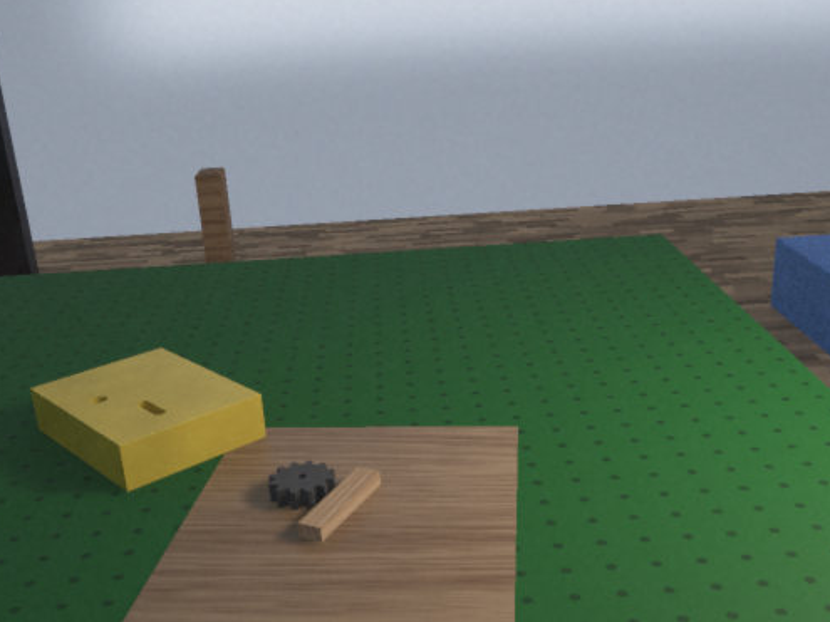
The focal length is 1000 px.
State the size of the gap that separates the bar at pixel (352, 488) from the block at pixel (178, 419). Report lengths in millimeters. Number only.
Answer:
125
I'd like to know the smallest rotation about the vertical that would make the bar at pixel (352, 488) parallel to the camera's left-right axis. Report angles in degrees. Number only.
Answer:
64
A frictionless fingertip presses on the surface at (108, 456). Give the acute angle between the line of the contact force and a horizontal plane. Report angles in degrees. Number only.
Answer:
0
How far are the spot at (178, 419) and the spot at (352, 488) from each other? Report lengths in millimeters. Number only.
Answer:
170
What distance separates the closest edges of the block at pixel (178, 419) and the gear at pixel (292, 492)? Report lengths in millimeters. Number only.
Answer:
83
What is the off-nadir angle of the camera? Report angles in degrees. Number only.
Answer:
71
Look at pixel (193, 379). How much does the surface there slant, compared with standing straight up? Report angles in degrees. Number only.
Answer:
90
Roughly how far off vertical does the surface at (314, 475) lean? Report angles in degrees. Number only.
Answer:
90
